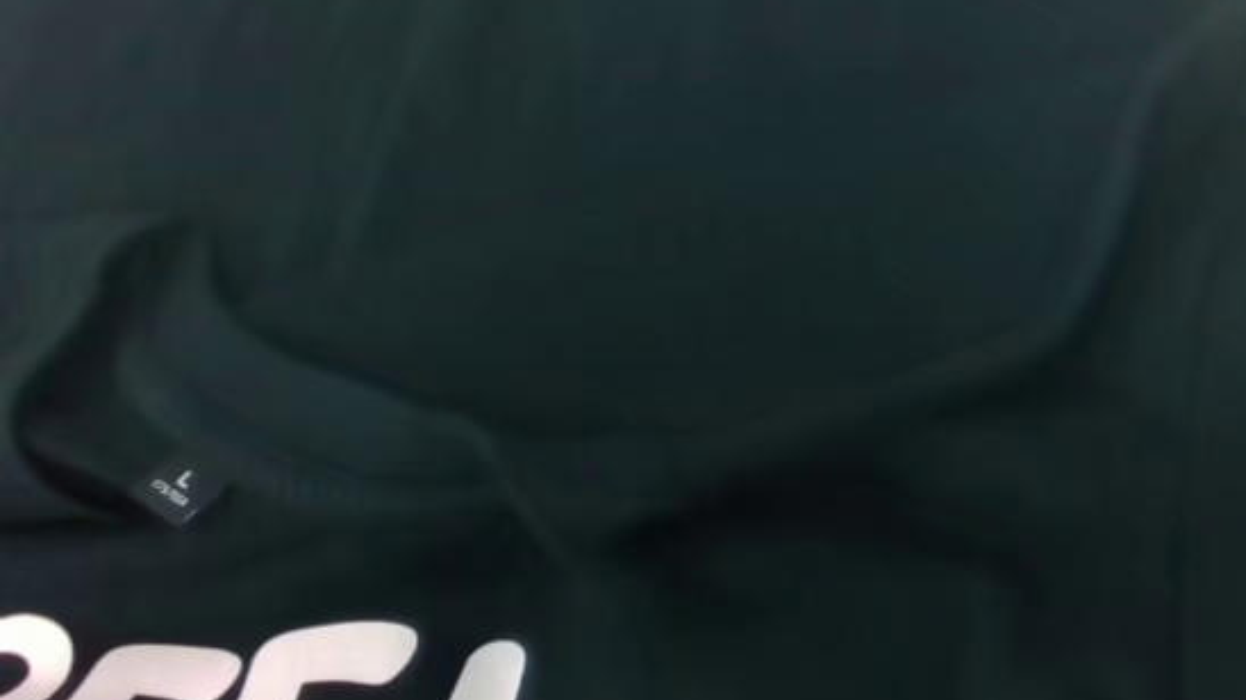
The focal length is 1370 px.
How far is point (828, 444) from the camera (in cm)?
26.5
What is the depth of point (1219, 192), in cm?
26.9
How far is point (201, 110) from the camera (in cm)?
37.9
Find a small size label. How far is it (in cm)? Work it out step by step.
Pixel: (173, 489)
Endpoints: (155, 513), (201, 466)
Size in the image = sqrt((201 - 155)^2 + (513 - 466)^2) = 66 px
Physical size: about 1.5 cm
Distance = focal length * physical size / size in the image = 1370 * 1.5 / 66 = 31.1 cm
